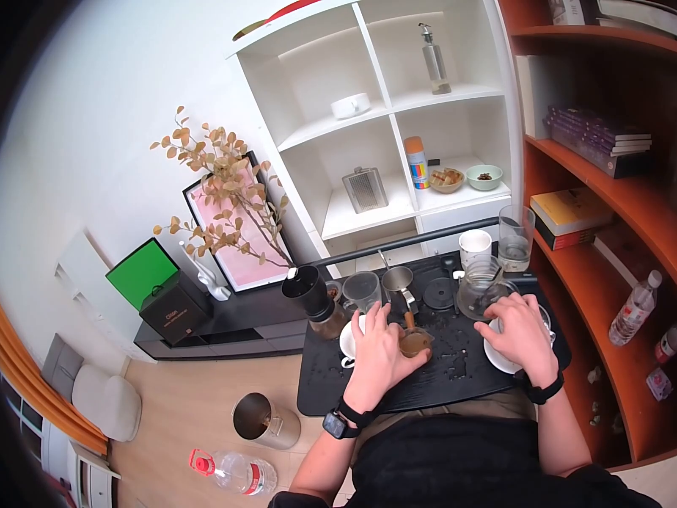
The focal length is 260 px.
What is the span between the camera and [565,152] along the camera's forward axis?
41.6 centimetres

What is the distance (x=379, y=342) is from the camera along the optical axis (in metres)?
0.401

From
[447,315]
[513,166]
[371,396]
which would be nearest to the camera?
[371,396]

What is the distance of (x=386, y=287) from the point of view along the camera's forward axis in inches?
22.59

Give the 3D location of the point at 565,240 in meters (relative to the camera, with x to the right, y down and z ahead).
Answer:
(0.678, -0.049, 0.563)

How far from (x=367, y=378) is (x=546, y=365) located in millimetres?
279

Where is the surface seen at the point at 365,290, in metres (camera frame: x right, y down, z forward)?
(0.062, 0.086, 0.602)

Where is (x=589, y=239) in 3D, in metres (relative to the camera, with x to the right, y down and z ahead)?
(0.781, -0.056, 0.534)

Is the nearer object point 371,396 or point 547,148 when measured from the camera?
point 371,396

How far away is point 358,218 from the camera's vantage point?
0.932 meters

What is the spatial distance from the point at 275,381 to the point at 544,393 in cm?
156.0

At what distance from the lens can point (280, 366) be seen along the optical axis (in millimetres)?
1508

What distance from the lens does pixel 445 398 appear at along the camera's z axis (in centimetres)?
39.0

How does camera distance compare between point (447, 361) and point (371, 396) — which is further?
point (447, 361)

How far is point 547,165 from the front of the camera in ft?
1.933

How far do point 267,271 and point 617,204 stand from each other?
6.557 feet

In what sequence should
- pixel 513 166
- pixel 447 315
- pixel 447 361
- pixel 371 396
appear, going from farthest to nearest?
pixel 513 166
pixel 447 315
pixel 447 361
pixel 371 396

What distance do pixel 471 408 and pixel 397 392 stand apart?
6.70 inches

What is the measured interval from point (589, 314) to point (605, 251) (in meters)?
0.239

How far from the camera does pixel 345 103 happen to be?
63.9cm

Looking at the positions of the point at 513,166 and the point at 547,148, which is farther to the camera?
the point at 513,166

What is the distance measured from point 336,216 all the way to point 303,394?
0.680m

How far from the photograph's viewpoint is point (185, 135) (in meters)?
0.849
